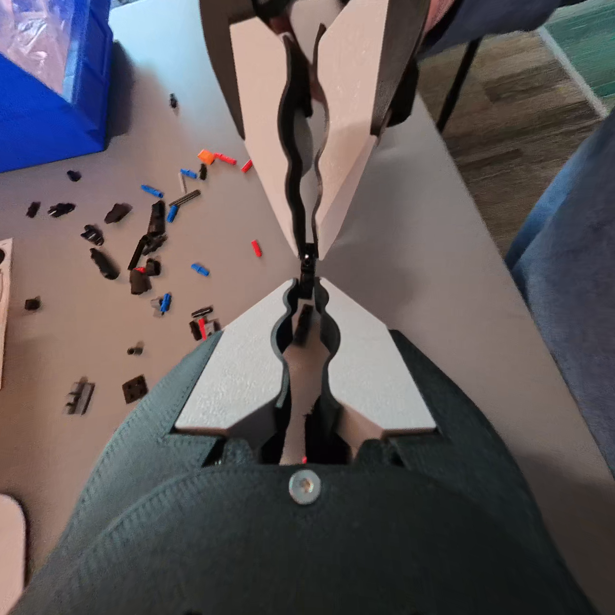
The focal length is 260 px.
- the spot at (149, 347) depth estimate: 8 inches
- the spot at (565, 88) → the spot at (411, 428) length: 88 inches
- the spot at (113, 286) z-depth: 9 inches
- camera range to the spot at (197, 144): 10 inches
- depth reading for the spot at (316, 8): 4 inches
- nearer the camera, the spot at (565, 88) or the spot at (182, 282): the spot at (182, 282)
